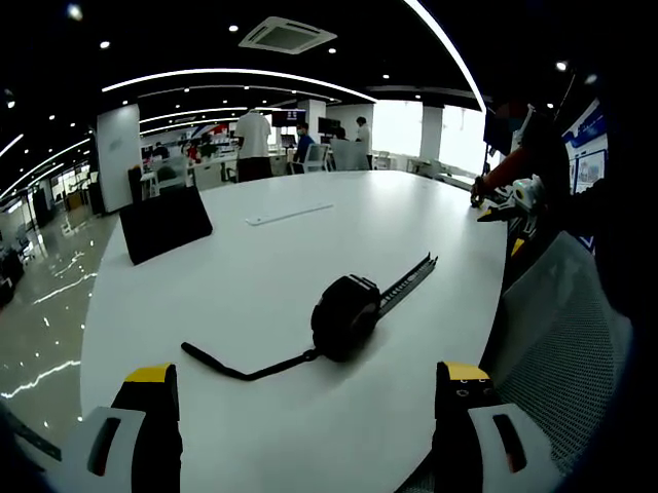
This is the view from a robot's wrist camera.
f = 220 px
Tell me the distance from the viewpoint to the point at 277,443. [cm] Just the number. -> 14.8
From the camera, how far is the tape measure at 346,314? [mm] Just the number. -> 213
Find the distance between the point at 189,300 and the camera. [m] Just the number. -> 0.306
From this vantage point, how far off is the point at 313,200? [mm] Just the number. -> 783
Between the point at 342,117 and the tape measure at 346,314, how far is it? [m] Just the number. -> 8.051
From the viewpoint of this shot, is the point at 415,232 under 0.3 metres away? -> No.
